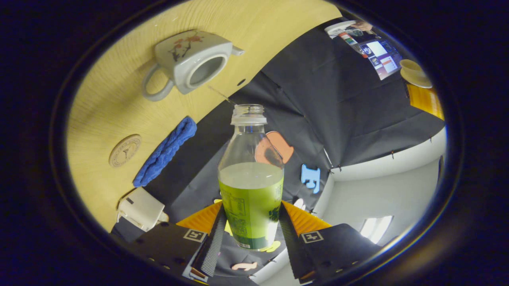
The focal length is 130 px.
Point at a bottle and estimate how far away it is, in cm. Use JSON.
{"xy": [251, 166], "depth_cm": 9.5}
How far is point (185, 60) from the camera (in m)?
0.069
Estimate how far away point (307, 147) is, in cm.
117.1
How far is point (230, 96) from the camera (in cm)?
74.0
